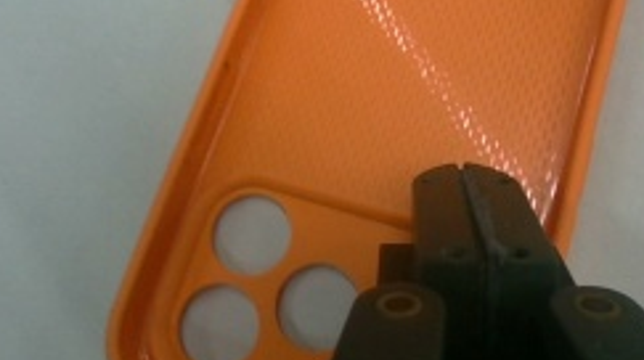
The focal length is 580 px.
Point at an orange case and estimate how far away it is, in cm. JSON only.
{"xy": [414, 59], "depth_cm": 12.2}
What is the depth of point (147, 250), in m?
0.11
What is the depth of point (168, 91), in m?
0.13
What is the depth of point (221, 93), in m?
0.12
